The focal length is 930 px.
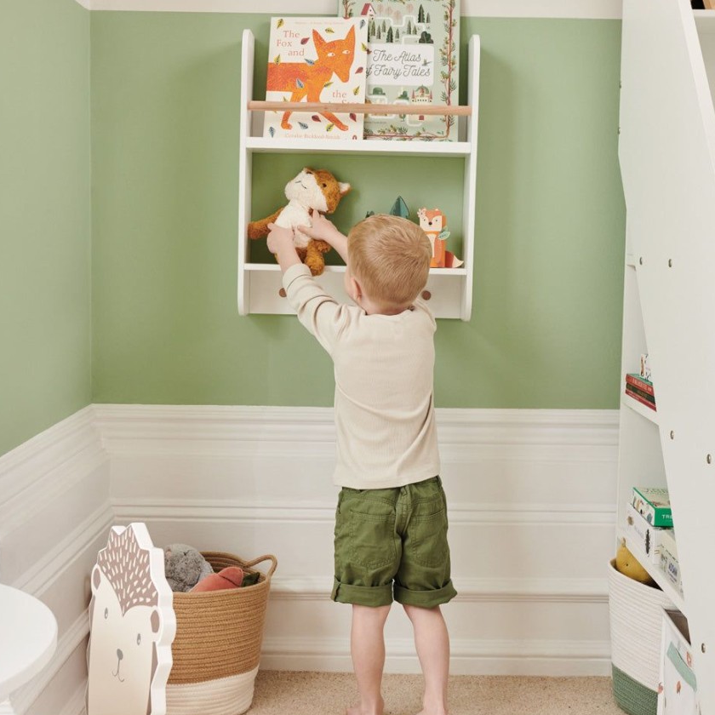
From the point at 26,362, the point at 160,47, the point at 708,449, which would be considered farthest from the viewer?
the point at 160,47

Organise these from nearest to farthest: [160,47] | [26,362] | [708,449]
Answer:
[708,449]
[26,362]
[160,47]

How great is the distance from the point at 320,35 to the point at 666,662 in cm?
168

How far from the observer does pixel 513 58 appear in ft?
7.89

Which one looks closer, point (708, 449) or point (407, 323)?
point (708, 449)

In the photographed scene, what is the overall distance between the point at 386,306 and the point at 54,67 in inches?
37.1

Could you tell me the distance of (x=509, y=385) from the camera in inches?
98.1

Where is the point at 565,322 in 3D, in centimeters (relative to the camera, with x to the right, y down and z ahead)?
(56, -9, 248)

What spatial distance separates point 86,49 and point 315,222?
29.5 inches

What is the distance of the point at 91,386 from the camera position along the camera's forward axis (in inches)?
97.5

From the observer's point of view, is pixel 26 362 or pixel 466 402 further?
pixel 466 402

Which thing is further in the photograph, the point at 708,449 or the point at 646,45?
the point at 646,45

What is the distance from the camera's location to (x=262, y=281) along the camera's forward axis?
2.44m

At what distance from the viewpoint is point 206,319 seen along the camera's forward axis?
8.11 ft

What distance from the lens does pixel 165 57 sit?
7.84ft

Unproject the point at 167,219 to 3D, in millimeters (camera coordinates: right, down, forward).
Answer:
(-502, -365, 2443)

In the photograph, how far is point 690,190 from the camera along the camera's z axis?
1.76m

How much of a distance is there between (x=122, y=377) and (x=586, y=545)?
133 cm

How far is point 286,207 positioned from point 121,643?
129 cm

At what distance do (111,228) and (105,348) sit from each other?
0.32 m

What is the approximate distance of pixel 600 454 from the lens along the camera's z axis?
8.22 ft

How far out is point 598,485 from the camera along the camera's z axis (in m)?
2.51

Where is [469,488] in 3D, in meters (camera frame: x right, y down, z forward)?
(0.30, 0.35, 2.50)
